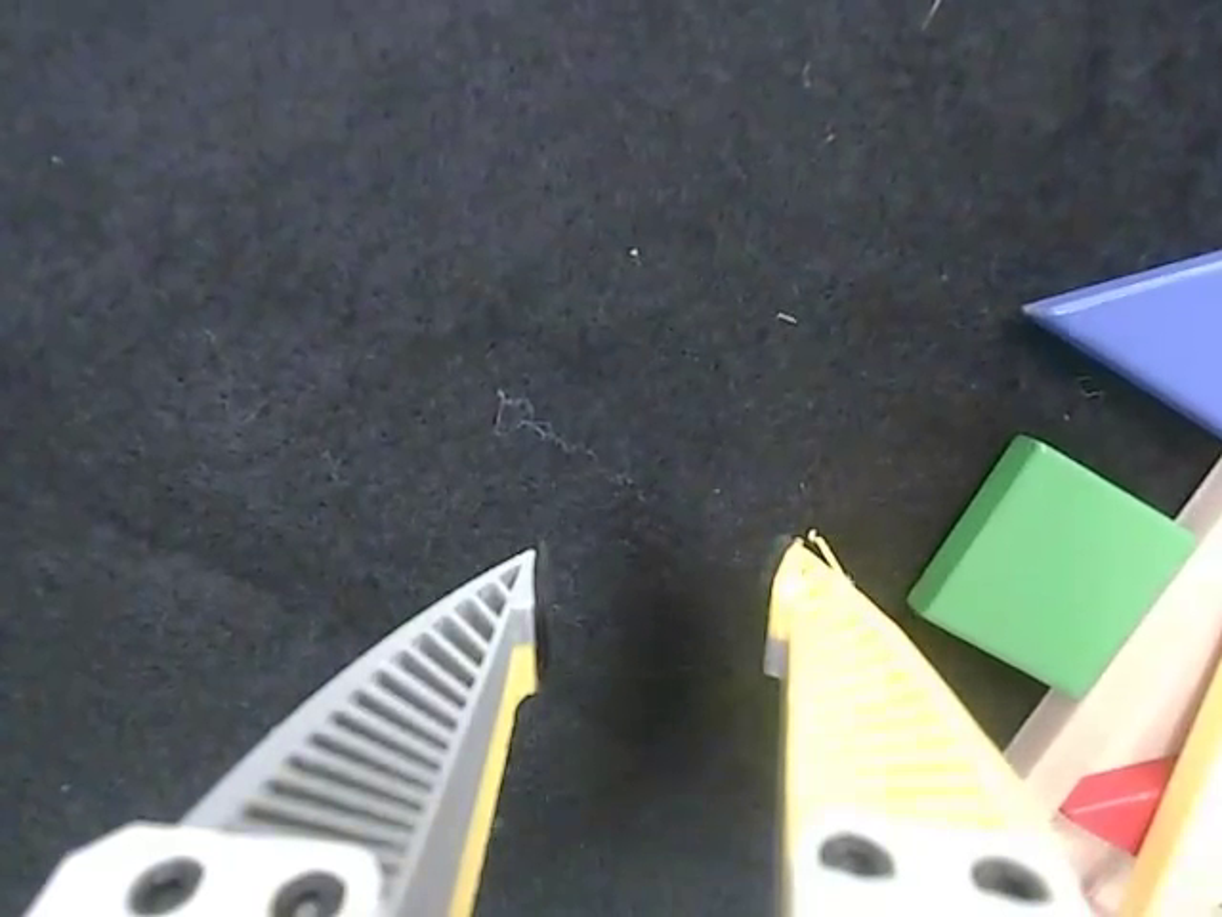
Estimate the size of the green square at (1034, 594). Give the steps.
Physical size ≈ 3.5 cm
Opposite edges: (994, 655), (1109, 483)
Size in the image = √((1109 - 994)² + (655 - 483)²) = 207 px
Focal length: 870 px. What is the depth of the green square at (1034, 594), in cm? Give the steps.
Distance from the camera = focal length × physical size / size in the image = 870 × 3.5 / 207 = 14.7 cm
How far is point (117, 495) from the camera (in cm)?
15.2
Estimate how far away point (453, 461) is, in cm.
15.1
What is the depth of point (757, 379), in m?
0.148
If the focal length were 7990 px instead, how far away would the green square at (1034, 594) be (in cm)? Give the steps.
Distance from the camera = focal length × physical size / size in the image = 7990 × 3.5 / 207 = 135.1 cm
